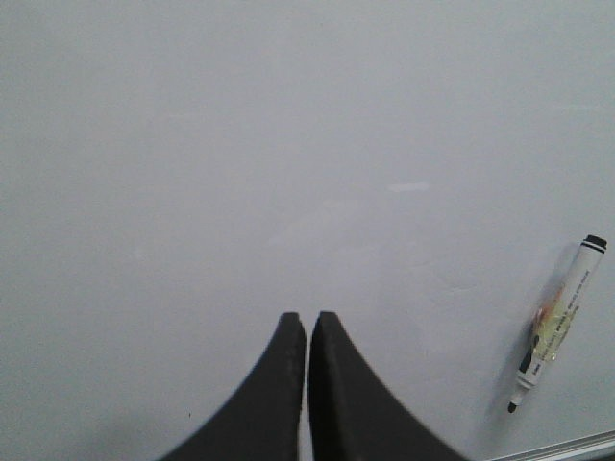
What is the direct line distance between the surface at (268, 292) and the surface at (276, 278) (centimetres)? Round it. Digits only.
1
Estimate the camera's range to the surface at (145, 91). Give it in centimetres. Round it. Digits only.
27
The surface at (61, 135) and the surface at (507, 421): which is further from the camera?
surface at (507, 421)
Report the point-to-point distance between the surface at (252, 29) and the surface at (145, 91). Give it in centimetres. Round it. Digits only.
7
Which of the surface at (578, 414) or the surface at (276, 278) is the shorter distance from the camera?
surface at (276, 278)
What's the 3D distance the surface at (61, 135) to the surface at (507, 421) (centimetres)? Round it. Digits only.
36
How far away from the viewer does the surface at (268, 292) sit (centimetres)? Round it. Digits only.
30
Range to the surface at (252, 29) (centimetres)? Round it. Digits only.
27
